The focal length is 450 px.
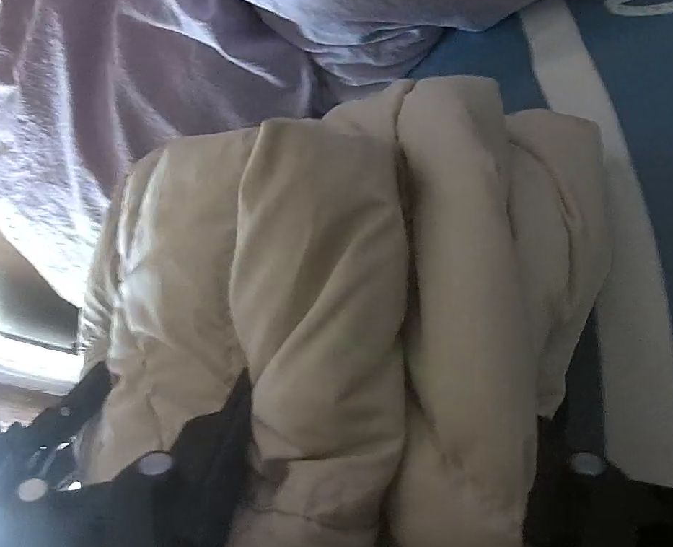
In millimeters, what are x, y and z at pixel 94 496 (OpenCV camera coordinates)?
(-48, 43, 69)

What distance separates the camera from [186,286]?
0.114m

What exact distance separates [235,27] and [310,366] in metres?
0.247

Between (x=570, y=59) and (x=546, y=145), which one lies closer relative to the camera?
(x=546, y=145)

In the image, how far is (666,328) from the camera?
118 millimetres

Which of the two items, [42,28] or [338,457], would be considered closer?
[338,457]

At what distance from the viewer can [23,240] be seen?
19.27 inches

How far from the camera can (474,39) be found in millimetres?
220

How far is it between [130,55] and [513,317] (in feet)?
1.009

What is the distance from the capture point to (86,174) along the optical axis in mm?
330

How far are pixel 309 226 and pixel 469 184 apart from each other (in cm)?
3.3

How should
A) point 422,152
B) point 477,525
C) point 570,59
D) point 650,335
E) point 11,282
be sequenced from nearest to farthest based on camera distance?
point 477,525
point 422,152
point 650,335
point 570,59
point 11,282

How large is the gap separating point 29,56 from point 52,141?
8.5cm

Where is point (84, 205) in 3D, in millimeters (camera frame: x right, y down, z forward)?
(-234, -62, 361)

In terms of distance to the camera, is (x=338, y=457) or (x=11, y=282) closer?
(x=338, y=457)

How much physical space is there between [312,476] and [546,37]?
216 millimetres

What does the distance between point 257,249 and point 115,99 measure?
281 millimetres

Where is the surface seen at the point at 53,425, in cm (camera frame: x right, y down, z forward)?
(-14.1, 7.4, 17.8)

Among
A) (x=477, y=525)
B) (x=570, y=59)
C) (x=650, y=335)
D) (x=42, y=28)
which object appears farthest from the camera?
(x=42, y=28)

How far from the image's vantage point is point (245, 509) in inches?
3.13

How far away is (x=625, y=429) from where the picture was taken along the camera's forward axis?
0.120 metres

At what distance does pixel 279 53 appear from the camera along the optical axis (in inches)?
10.49

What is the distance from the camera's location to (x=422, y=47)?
0.247m
